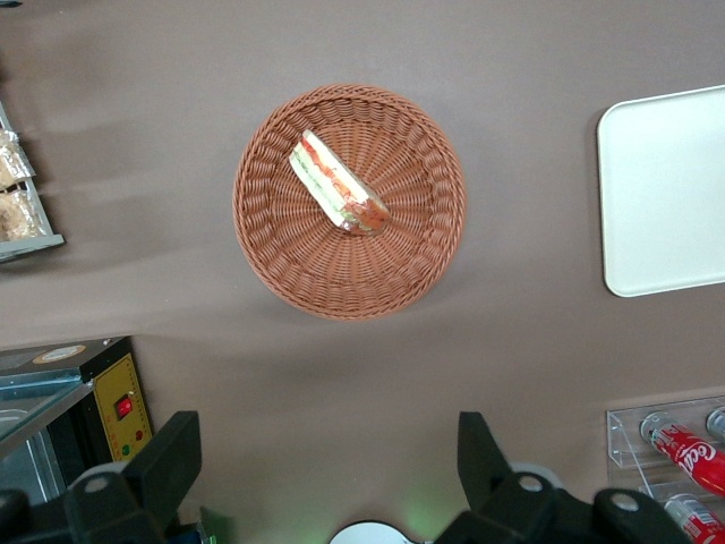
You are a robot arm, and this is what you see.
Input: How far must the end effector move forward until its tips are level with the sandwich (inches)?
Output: approx. 15.8 in
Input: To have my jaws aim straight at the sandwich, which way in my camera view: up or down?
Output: up
